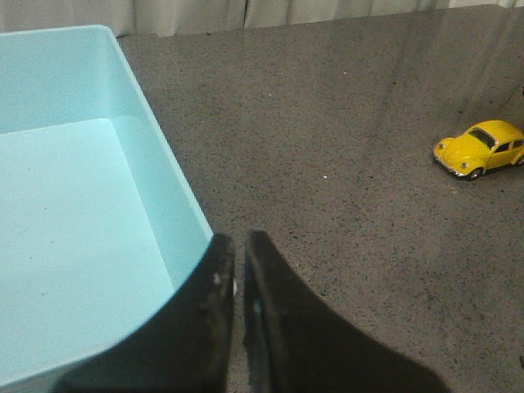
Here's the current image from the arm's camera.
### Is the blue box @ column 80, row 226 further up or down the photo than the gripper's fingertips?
In the photo, the blue box @ column 80, row 226 appears further up.

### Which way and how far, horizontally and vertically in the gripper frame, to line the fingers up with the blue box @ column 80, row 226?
Shift 12.5cm to the left and 10.5cm down.

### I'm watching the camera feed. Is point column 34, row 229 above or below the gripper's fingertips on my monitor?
Point column 34, row 229 appears above the gripper's fingertips in the shot.

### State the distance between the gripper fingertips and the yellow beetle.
My estimate: 41.8cm.

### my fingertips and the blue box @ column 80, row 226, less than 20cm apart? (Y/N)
N

